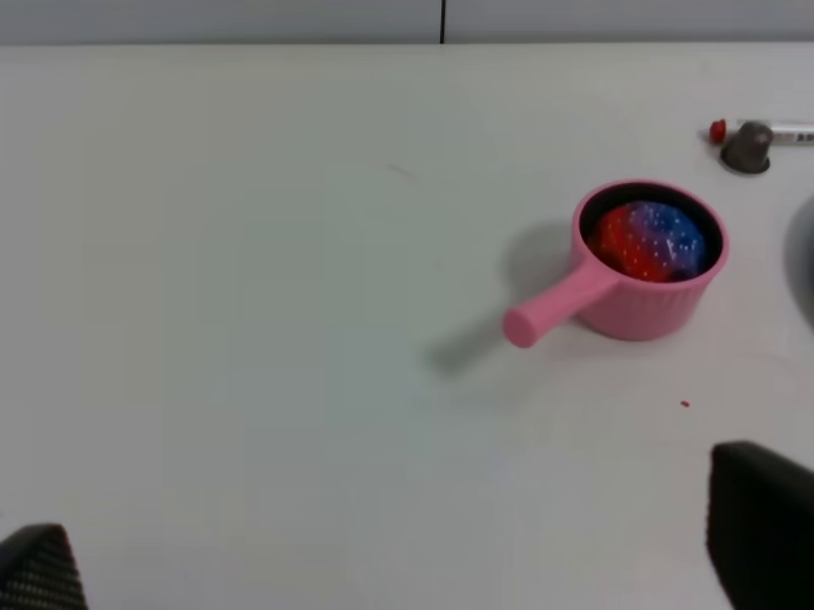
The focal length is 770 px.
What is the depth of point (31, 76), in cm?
62.0
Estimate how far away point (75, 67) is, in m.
0.630
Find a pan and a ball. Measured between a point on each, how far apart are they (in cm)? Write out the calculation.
Pan: at (636, 310), depth ≈ 44.0 cm
Ball: at (653, 240), depth ≈ 44.3 cm
Difference in the image plane ≈ 4.1 cm
Depth difference = 44.3 - 44.0 = 0.3 cm
Distance = sqrt(difference in the image plane^2 + depth difference^2) = sqrt(4.1^2 + 0.3^2) = 4.1 cm
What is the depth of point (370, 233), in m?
0.518
